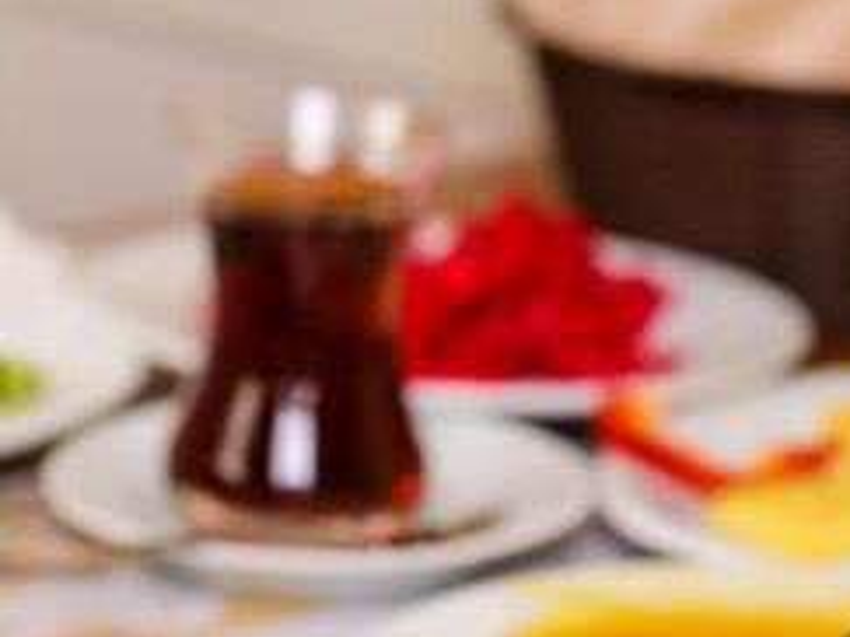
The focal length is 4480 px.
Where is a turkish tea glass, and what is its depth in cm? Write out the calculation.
Position in the image: (302, 320)
Endpoints: (292, 537), (316, 89)
Size in pixels = √((316 − 292)² + (537 − 89)²) = 449 px
Physical size ≈ 10.3 cm
Distance = focal length × physical size / size in pixels = 4480 × 10.3 / 449 = 102.8 cm
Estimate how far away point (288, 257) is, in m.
1.025
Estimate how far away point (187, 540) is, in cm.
101.1
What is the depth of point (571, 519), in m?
1.046
